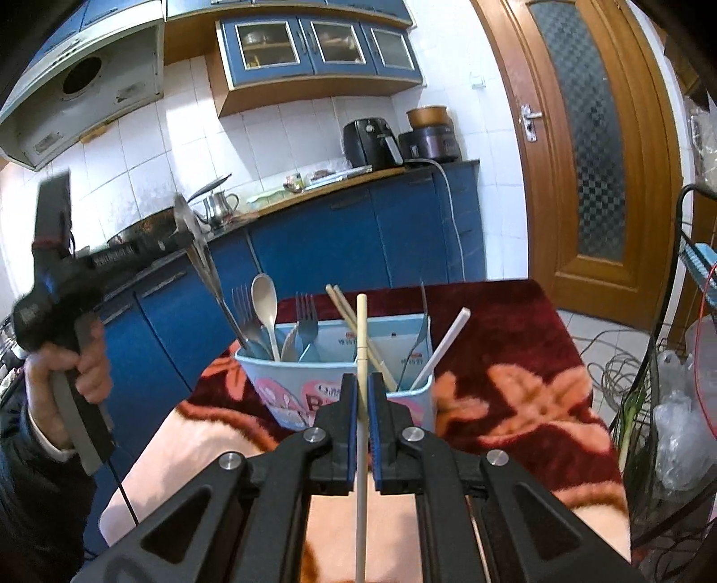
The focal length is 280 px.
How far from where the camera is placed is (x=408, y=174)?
1020mm

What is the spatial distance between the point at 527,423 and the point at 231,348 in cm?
49.5

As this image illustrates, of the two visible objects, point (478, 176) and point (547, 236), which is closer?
point (547, 236)

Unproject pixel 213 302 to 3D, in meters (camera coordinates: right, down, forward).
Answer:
(-0.430, -0.027, 0.728)

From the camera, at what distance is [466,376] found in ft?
0.985

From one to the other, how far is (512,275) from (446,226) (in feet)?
1.850

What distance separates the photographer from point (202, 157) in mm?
956

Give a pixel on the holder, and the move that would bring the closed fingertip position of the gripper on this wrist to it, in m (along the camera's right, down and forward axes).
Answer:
(286, 395), offset (-0.073, 0.046, 0.127)

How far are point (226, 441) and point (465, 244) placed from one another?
1.416 m

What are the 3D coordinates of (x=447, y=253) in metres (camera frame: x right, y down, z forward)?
(0.435, -0.286, 1.300)

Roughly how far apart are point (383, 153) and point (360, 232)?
475 mm

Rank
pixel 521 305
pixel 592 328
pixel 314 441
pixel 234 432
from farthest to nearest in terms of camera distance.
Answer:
pixel 592 328 > pixel 521 305 > pixel 234 432 > pixel 314 441

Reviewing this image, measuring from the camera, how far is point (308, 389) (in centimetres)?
23.8

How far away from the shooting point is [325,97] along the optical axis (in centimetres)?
117.8

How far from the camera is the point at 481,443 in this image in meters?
0.217

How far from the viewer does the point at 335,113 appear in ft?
4.074

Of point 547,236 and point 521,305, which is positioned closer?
point 521,305

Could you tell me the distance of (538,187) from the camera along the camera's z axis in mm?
988
